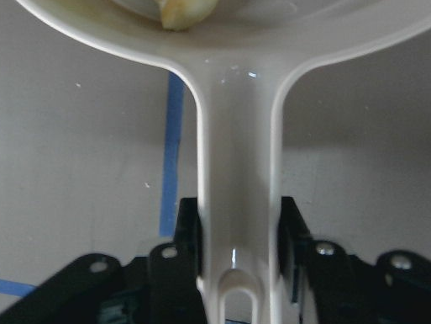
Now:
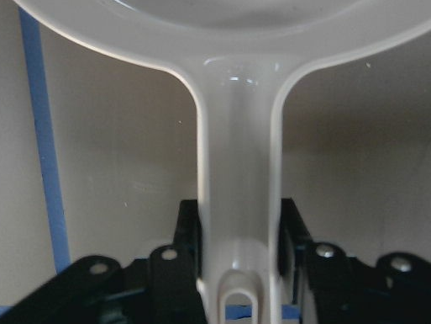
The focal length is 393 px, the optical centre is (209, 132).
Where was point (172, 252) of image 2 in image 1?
on the gripper
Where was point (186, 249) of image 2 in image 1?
on the gripper
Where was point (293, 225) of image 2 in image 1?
on the gripper
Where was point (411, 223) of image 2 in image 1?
[114, 226]
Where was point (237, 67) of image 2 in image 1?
moved
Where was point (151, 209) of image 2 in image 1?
out of view
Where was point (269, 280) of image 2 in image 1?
moved
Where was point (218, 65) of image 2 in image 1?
moved
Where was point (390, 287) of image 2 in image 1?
on the gripper
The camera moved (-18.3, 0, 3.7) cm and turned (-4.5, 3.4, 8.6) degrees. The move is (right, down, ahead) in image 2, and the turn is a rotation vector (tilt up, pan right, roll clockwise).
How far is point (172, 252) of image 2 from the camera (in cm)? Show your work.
In image 1: it moves with the camera, so can't triangulate
Estimated depth ~ 11.1 cm
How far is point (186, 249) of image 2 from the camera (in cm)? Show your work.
In image 1: it moves with the camera, so can't triangulate
Estimated depth ~ 11.4 cm
